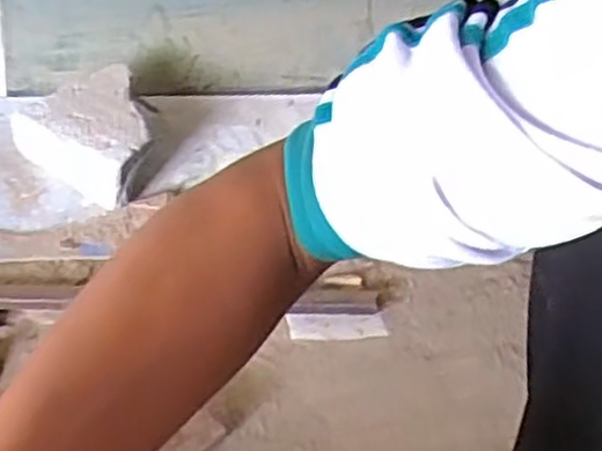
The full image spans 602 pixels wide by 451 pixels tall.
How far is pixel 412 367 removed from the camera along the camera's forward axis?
0.743m

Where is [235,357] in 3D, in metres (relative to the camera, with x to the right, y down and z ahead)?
(-0.029, 0.058, 0.354)

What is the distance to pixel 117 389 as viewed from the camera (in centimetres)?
28.9

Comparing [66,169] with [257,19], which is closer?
[66,169]

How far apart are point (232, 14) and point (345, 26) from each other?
0.141m

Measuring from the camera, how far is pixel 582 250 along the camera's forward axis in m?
0.284

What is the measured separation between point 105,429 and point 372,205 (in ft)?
0.448

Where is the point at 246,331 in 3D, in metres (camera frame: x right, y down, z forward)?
(-0.025, 0.047, 0.359)

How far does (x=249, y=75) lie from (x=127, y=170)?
0.238 metres

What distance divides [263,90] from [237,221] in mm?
617

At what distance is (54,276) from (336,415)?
11.41 inches

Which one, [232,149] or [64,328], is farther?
[232,149]

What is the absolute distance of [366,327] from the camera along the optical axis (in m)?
0.756

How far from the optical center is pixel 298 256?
38.1 cm

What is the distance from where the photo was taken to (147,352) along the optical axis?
1.005 ft

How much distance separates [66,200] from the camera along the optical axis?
798 millimetres

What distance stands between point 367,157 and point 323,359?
1.422 feet

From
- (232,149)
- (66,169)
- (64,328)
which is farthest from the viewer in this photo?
(232,149)

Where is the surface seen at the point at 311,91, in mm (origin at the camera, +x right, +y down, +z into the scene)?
(12, -157, 943)

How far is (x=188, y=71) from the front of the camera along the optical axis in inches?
36.26

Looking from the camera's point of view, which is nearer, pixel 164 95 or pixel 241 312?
pixel 241 312

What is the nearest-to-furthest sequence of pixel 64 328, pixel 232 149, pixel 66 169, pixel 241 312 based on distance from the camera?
1. pixel 64 328
2. pixel 241 312
3. pixel 66 169
4. pixel 232 149

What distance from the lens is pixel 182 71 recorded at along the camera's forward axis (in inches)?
36.20
